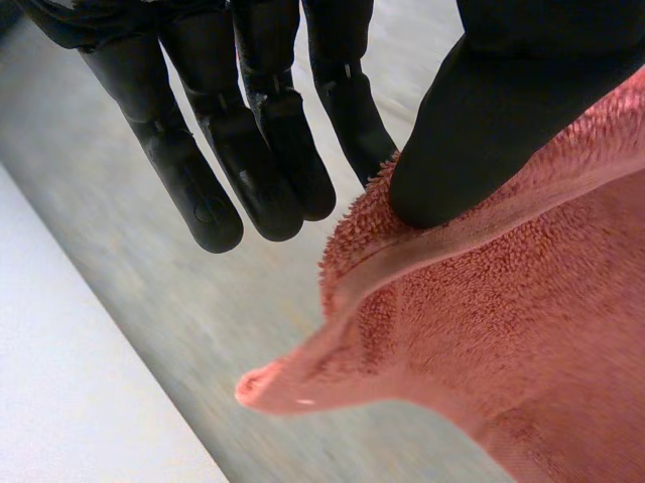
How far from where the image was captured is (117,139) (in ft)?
2.659

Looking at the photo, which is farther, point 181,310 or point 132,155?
point 132,155

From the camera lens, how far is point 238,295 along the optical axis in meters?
0.614

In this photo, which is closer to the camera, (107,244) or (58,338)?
(58,338)

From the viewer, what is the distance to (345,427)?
509mm

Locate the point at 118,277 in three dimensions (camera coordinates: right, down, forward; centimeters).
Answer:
(-36.5, 5.8, 70.0)

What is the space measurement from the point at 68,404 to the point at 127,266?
25.7 centimetres

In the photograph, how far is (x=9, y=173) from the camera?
2.910 feet

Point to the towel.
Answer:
(484, 332)

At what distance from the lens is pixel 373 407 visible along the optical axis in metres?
0.505

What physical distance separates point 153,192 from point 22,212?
0.297m

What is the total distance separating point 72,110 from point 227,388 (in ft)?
2.430

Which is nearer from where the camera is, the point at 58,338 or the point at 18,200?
the point at 58,338

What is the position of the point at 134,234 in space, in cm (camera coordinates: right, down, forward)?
(-34.5, -1.8, 71.8)

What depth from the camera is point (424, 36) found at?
0.616m

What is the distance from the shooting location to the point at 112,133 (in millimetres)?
820

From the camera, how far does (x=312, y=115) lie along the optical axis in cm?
67.5

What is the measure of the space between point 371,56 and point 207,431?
2.055 ft
